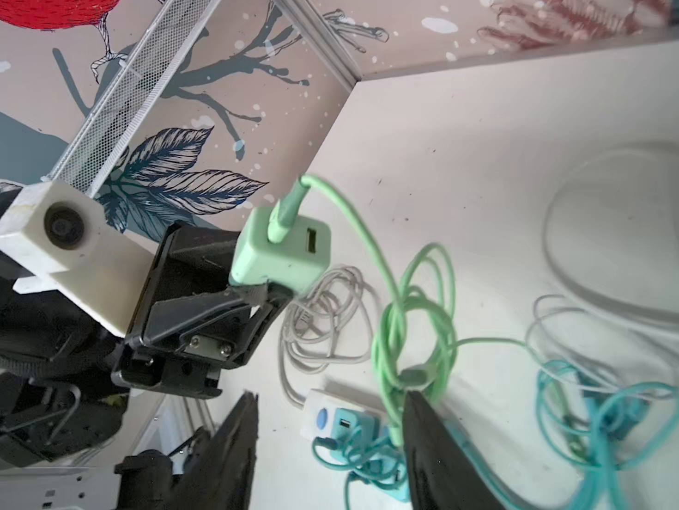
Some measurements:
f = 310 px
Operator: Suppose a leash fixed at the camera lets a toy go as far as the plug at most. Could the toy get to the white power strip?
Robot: no
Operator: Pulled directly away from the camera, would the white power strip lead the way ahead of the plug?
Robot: yes
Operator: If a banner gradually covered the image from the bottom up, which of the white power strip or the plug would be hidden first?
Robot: the white power strip
